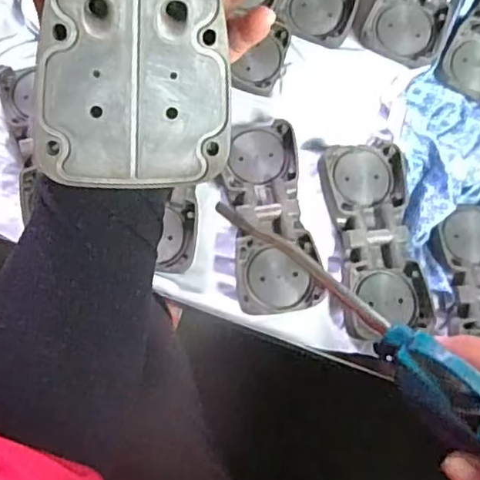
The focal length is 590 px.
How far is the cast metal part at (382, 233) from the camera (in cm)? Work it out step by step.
Edge pixels: (355, 145), (393, 322)
True span ≈ 22.4 cm
Apparent span = √((393 − 355)² + (322 − 145)²) = 181 px
Depth = focal length × true span ÷ apparent span = 590 × 22.4 ÷ 181 = 73.0 cm
